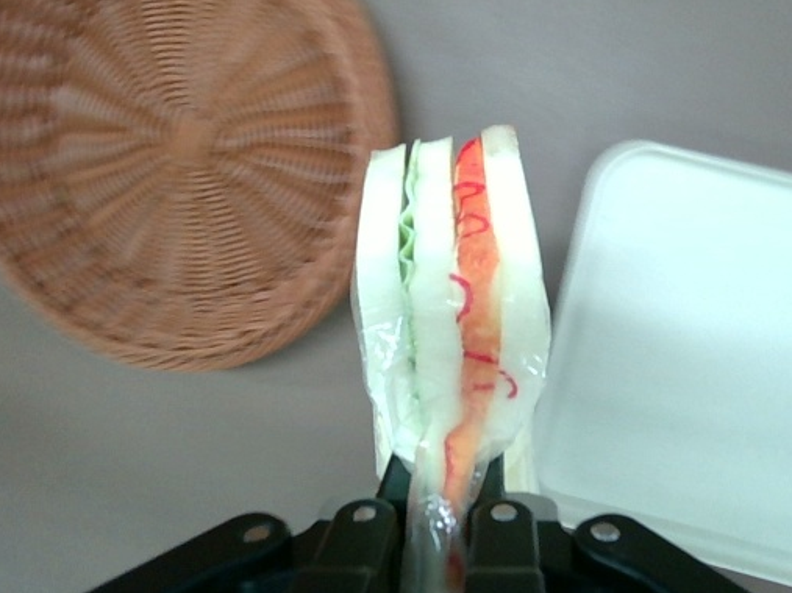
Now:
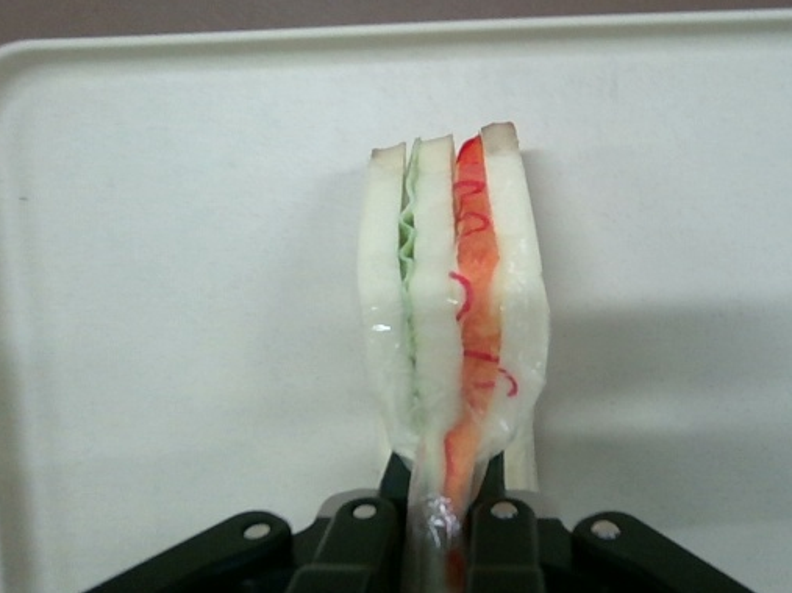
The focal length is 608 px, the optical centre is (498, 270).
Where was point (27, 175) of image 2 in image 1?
[614, 203]
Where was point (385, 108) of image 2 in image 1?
out of view
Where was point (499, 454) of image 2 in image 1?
on the gripper
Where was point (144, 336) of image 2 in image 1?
[645, 306]
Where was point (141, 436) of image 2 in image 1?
[624, 358]
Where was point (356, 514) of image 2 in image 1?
on the gripper
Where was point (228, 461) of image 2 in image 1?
[667, 385]
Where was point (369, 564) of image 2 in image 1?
on the gripper
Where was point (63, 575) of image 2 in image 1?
[557, 418]
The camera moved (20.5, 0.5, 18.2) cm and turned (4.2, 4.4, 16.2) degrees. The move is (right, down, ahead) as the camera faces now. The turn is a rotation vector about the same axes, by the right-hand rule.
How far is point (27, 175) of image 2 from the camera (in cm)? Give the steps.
Same point in image 1: (614, 203)
Lens distortion: small
Without the rotation = (614, 203) rotated by (-4.2, -4.4, -16.2) degrees = (550, 225)
Shift in x = 550 - 27 = 523 px
Pixels from centre = 550 - 498 = 52 px
Depth = (focal length · move right - pixels from centre · move ahead) / shift = (608 · 20.5 - 52 · 18.2) / 523 = (12464 - 946.4) / 523 = 11517.6 / 523 = 22.0 cm
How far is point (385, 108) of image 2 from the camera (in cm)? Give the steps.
Same point in image 1: out of view, so can't triangulate
Depth by eye ≈ 21.8 cm
